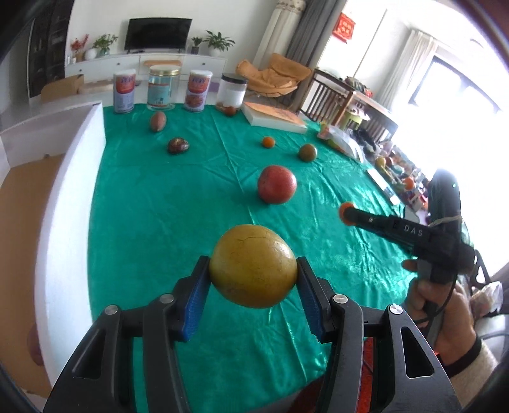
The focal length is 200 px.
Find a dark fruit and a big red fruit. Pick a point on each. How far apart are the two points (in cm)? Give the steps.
Dark fruit: at (158, 121), depth ≈ 37.2 cm
Big red fruit: at (276, 181), depth ≈ 30.9 cm
Gap across the image ≈ 29.3 cm
Depth gap = 37.2 − 30.9 = 6.3 cm
Straight-line distance = √(gap across the image² + depth gap²) = √(29.3² + 6.3²) = 30.0 cm
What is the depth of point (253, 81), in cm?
166.8
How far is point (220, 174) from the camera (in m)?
0.361
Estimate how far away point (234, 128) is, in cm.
49.8
